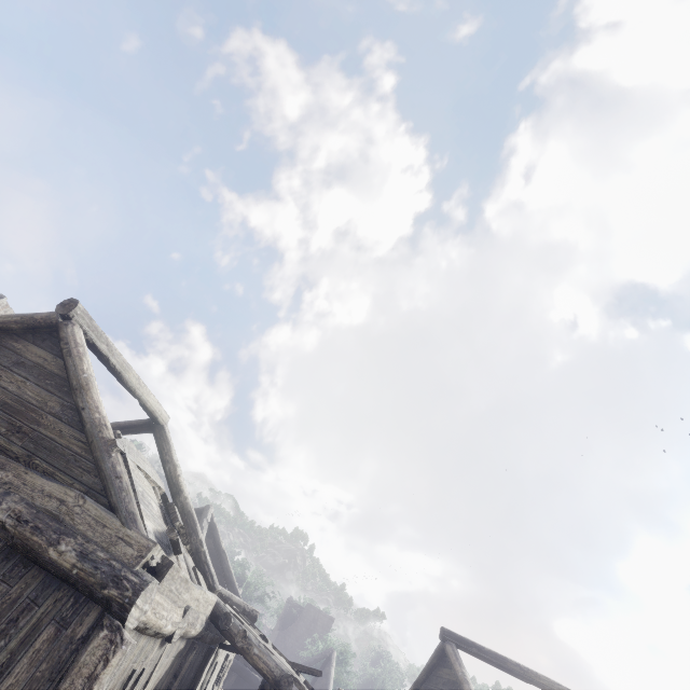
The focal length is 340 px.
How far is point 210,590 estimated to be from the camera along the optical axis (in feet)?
27.2

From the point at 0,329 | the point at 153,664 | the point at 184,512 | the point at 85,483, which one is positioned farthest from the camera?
the point at 184,512

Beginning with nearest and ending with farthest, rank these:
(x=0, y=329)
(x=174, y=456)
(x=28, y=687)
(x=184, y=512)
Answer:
(x=28, y=687)
(x=0, y=329)
(x=184, y=512)
(x=174, y=456)

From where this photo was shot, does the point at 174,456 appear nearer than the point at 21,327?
No

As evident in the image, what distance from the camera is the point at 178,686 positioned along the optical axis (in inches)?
316

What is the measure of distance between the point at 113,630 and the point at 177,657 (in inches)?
172

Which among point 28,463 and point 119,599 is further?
point 28,463

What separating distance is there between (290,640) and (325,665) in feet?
58.8

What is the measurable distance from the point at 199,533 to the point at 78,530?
15.9 ft

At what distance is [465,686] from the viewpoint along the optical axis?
10727 millimetres

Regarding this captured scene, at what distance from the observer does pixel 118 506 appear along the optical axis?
17.1 feet

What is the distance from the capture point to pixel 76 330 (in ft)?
22.9

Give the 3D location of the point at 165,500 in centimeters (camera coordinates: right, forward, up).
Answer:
(-394, 757, -342)

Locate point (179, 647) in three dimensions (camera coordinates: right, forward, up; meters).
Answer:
(-3.43, 7.14, -6.26)

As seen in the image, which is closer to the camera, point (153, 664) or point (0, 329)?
point (153, 664)

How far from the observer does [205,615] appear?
786 cm

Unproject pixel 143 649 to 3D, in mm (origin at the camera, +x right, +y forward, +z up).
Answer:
(-3130, 5371, -4742)

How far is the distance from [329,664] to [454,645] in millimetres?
21152

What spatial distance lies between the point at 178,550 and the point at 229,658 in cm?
1179

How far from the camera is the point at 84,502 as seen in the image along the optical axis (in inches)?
204

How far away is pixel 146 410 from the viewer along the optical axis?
33.1 feet

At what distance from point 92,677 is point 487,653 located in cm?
1404

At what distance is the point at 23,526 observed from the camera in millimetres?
4719
